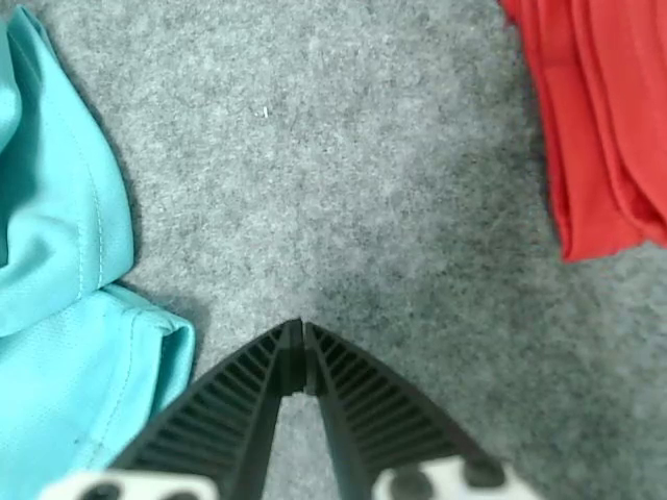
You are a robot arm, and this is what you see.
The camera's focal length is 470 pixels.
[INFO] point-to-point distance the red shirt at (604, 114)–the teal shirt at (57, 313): 171mm.
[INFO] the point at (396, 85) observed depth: 155mm.
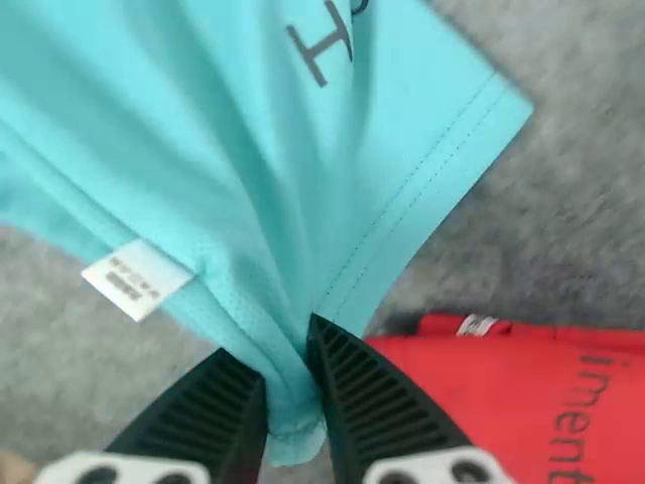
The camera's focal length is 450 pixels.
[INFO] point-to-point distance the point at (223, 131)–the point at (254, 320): 60mm.
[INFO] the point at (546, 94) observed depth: 173mm.
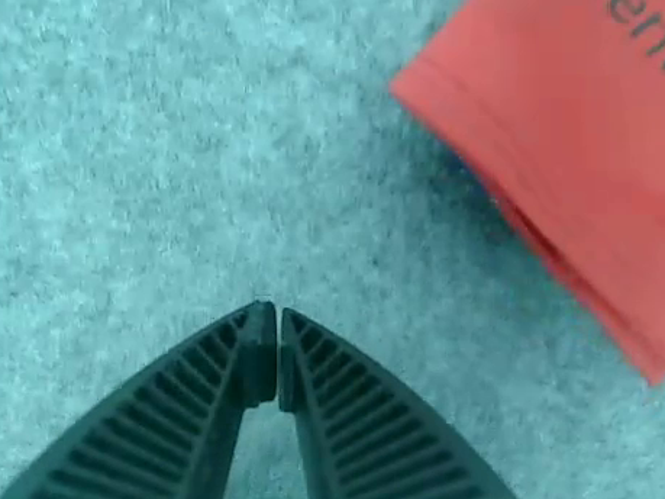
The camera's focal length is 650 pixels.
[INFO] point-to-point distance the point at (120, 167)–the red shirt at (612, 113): 174mm.
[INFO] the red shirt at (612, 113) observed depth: 218mm.
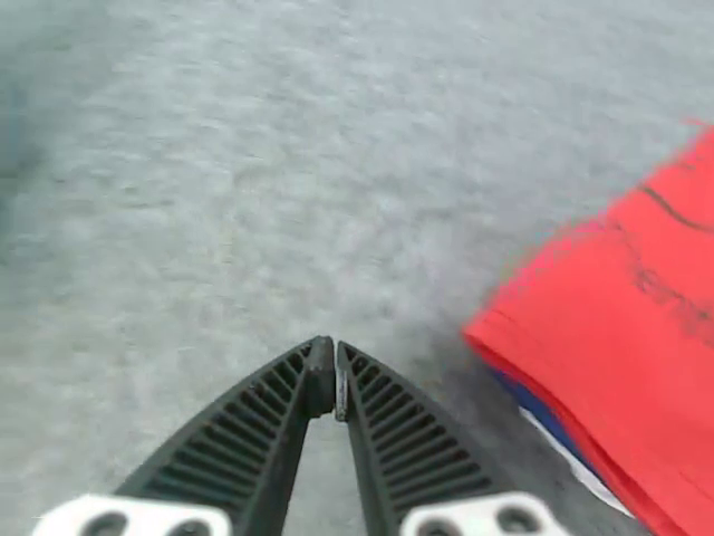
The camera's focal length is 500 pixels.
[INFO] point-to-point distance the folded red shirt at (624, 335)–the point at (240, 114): 214mm.
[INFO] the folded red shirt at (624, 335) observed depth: 203mm.
